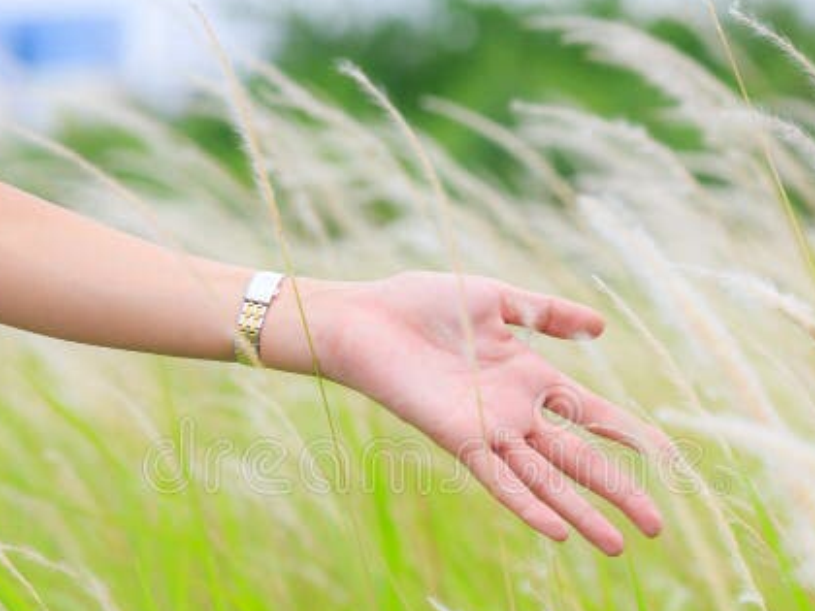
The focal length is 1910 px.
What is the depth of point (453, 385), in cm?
83.0
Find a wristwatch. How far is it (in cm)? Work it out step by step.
Position in the image: (255, 315)
Opposite edges: (241, 361), (266, 270)
Size in pixels = √((266 - 241)² + (361 - 270)²) = 94 px
True size ≈ 4.3 cm
Distance = focal length · true size / size in pixels = 1910 · 4.3 / 94 = 87.4 cm
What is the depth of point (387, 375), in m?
0.837
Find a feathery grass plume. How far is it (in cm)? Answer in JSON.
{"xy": [746, 388], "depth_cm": 73.5}
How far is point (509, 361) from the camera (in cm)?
84.2
